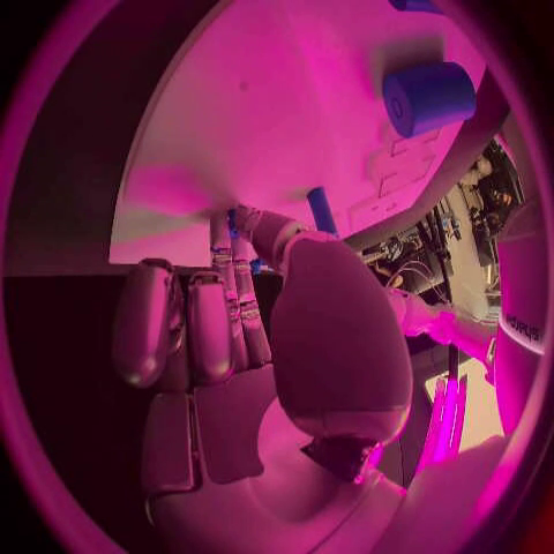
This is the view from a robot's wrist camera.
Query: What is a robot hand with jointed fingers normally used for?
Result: It is normally used for grasping and handling objects.
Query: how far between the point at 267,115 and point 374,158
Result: 115 mm.
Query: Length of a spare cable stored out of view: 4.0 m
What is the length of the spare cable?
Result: The spare cable is 4.0 m long.
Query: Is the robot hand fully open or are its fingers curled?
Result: Fingers partly curled
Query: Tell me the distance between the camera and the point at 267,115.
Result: 64 mm.
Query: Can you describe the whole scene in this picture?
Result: A robot hand with jointed fingers reaches toward a pale surface that looks pink under the tinted light. Blue cylindrical objects are on the surface, and a cluttered area with cables and equipment is visible to the right. The view is round and distorted, with dark edges.
